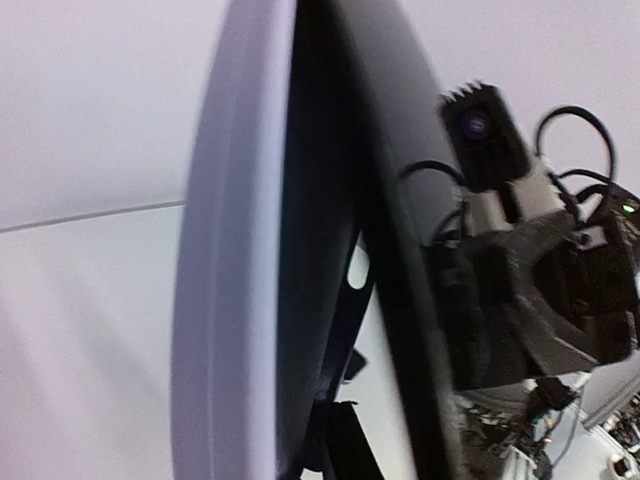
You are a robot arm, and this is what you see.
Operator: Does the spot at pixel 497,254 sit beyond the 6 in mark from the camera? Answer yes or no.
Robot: No
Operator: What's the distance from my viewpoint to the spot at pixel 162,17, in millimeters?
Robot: 392 mm
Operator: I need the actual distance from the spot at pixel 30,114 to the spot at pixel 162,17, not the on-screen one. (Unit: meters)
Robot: 0.221 m
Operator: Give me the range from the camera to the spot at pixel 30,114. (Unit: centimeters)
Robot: 32.9 cm
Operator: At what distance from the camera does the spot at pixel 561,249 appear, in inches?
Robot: 4.6 in
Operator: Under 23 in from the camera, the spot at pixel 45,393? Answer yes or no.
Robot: Yes
